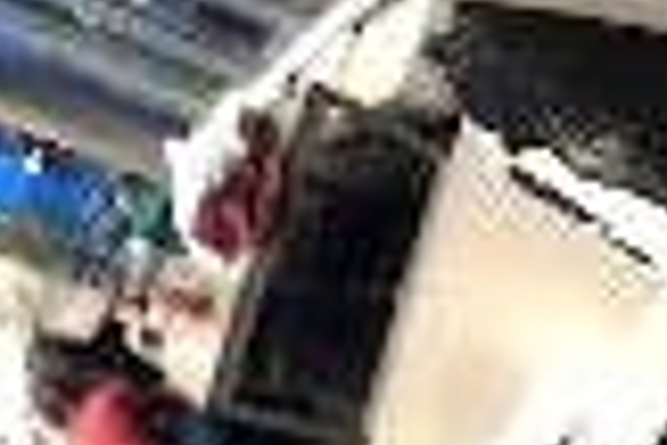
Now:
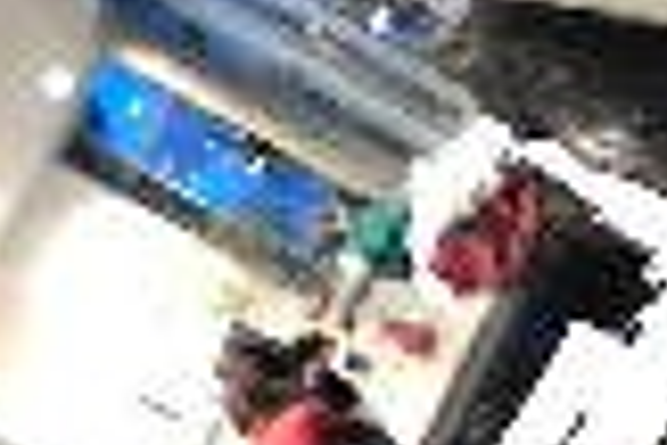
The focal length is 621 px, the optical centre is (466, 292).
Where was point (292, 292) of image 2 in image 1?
[85, 285]
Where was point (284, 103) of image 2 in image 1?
[48, 94]
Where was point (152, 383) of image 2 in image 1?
out of view
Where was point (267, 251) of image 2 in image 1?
[54, 249]
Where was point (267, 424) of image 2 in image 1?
[78, 413]
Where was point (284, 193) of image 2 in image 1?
[64, 188]
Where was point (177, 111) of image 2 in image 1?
out of view
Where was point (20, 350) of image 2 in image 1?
out of view
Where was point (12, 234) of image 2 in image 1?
out of view
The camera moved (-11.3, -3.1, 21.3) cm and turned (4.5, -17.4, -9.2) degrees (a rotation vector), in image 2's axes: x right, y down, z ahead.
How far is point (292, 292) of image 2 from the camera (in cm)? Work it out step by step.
In image 1: (85, 285)
Lens distortion: too large to triangulate
Depth: about 591.5 cm
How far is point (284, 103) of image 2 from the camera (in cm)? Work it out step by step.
In image 1: (48, 94)
Lens distortion: too large to triangulate
Depth: about 542.9 cm
